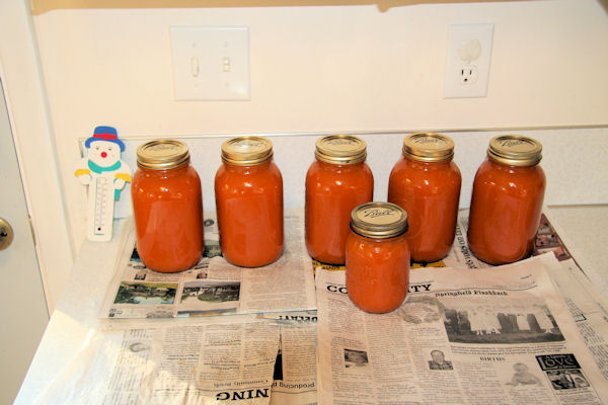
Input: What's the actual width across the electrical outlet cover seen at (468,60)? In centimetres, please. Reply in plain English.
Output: To fit around the electrical outlet cover seen at (468,60), the fingers should spread 6.5 centimetres.
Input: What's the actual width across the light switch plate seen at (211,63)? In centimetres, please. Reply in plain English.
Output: To fit around the light switch plate seen at (211,63), the fingers should spread 11.6 centimetres.
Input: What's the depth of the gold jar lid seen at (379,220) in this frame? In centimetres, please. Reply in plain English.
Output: Along the camera's viewing axis, the gold jar lid seen at (379,220) is 113.5 centimetres out.
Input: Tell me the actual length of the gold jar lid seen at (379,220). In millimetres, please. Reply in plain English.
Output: The longest side of the gold jar lid seen at (379,220) is approximately 74 millimetres.
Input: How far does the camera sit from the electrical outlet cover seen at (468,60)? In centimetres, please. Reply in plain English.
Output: Measured from the camera, the electrical outlet cover seen at (468,60) is 129.5 centimetres away.
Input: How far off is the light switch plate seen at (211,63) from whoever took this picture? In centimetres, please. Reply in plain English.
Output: Seen from the camera, the light switch plate seen at (211,63) lies at a depth of 127.8 centimetres.
